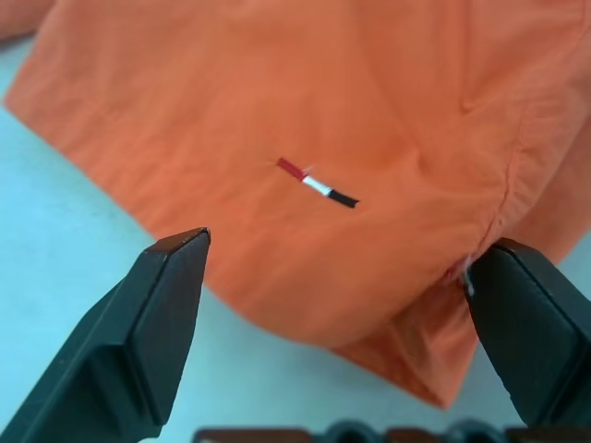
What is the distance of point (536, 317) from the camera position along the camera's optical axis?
0.07 metres

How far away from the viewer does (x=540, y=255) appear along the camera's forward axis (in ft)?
0.26

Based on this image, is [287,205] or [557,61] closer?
[557,61]

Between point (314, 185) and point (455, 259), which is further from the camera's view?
point (314, 185)

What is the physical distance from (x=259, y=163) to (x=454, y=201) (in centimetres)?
7.6

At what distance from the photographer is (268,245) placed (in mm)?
123

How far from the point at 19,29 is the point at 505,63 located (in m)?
0.25

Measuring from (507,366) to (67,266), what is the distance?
17.6 centimetres

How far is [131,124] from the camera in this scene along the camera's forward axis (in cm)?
16.1

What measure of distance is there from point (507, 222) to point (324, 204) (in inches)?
2.23

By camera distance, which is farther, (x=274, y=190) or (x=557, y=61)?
(x=274, y=190)

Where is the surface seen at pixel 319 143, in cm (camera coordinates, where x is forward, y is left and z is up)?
(13.1, -0.8, 2.8)

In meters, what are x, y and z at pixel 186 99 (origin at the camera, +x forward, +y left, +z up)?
(0.155, 0.046, 0.053)

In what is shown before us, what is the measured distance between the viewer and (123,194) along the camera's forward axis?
154 mm

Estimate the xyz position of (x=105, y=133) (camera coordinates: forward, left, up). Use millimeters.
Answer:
(164, 86, 41)

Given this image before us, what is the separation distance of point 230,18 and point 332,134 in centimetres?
6.8

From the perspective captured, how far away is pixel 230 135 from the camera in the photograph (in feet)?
0.48

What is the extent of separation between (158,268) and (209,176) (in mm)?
78

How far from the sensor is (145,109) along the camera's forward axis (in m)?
0.16

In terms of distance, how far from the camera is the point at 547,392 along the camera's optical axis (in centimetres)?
6.7

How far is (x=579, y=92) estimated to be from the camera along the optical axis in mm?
88
